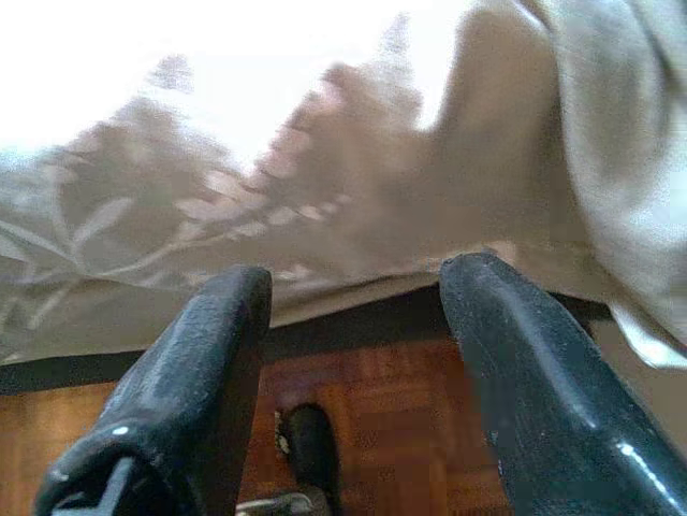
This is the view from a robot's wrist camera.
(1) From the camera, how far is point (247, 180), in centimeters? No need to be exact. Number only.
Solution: 17
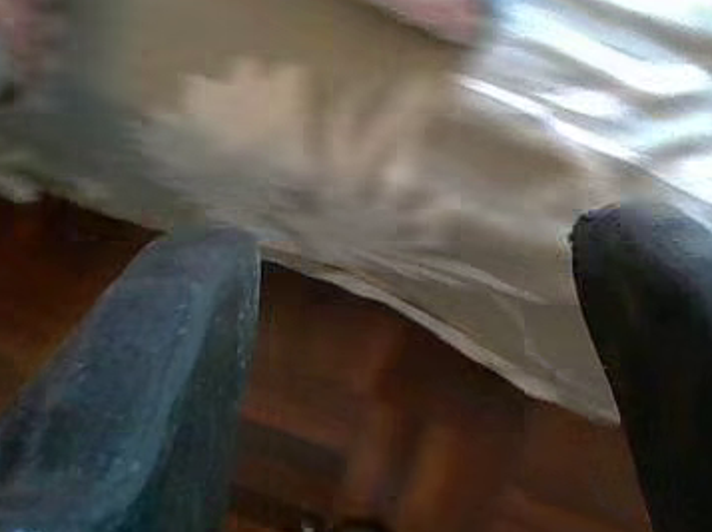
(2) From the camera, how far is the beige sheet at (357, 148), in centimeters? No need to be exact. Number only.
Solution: 31
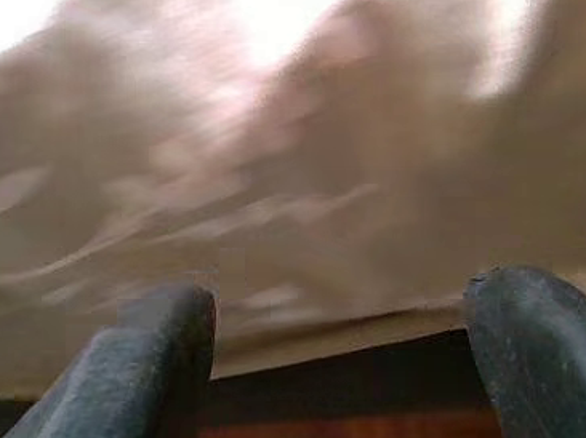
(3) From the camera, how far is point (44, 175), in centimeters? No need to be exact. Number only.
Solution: 19
